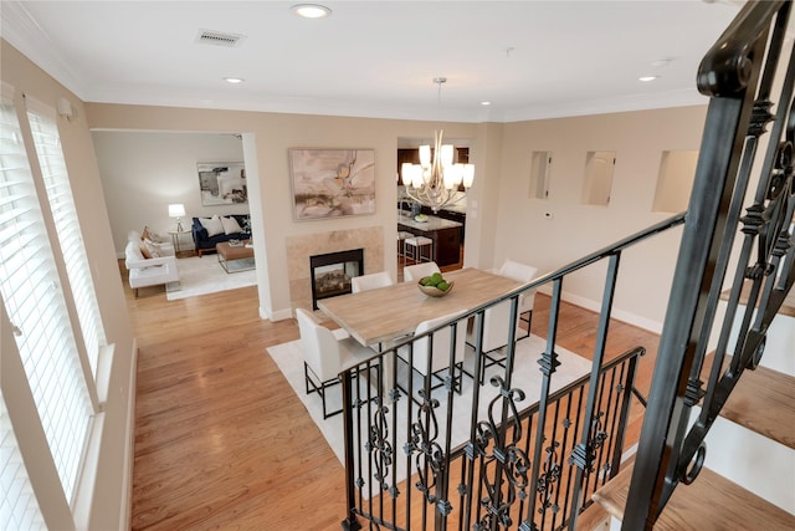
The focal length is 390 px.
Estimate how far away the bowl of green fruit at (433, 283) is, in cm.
370.7
